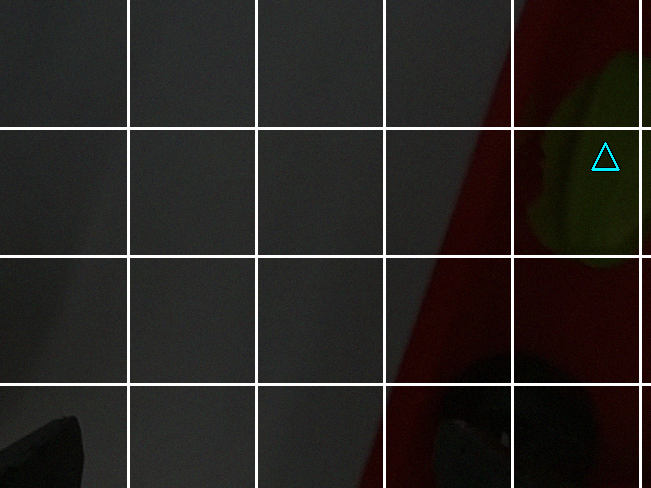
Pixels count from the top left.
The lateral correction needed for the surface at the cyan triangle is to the right.
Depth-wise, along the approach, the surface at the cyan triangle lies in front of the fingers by 0.155 meters.
